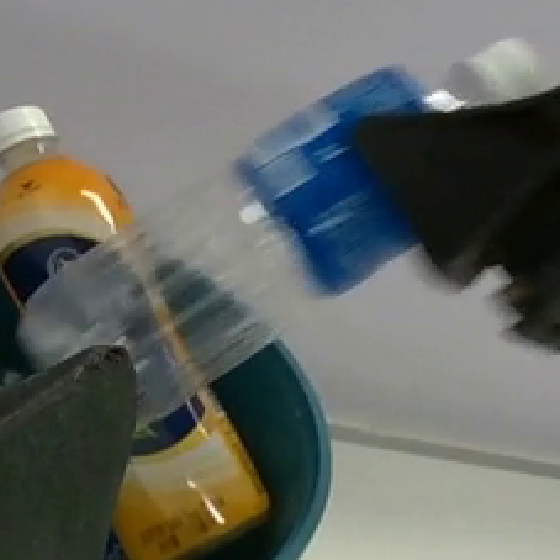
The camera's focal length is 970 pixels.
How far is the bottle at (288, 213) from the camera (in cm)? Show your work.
Real size: about 6.1 cm
Edge pixels: (247, 151), (342, 292)
Apparent size = sqrt((342 - 247)^2 + (292 - 151)^2) = 170 px
Depth = focal length * real size / apparent size = 970 * 6.1 / 170 = 34.8 cm
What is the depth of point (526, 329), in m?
0.292
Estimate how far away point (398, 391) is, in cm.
90.9
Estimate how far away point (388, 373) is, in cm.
89.6
